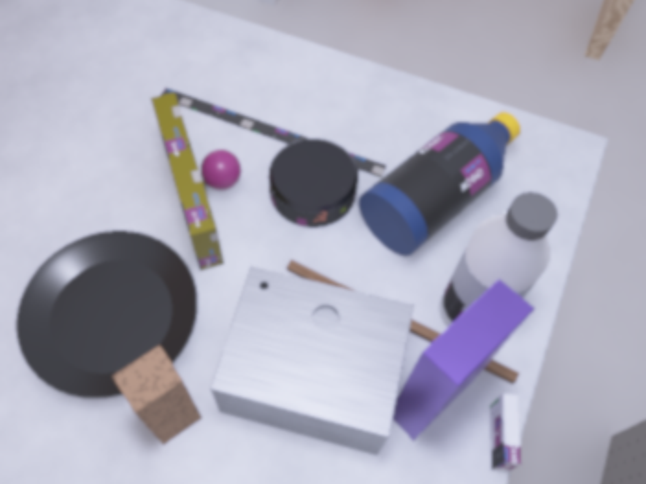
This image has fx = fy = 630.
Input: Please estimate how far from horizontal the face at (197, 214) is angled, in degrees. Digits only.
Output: 0
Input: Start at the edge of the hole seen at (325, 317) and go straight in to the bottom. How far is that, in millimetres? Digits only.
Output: 7
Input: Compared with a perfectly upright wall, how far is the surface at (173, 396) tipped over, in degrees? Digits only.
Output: 1
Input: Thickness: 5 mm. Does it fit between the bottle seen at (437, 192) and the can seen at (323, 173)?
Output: yes
